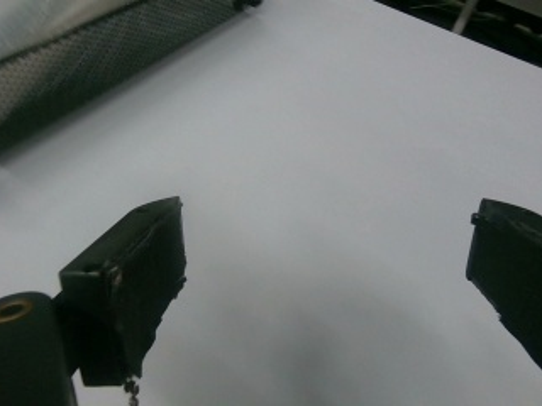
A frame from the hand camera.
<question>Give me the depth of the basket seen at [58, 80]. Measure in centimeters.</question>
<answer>23.0 cm</answer>
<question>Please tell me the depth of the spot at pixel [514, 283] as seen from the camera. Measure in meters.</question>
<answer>0.075 m</answer>
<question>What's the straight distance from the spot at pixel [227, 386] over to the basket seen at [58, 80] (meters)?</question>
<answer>0.203 m</answer>
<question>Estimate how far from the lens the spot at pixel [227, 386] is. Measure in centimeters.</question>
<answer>16.3 cm</answer>
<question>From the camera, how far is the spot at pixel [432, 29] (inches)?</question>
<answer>14.9 in</answer>
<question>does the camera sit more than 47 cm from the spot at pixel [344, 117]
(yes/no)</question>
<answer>No</answer>
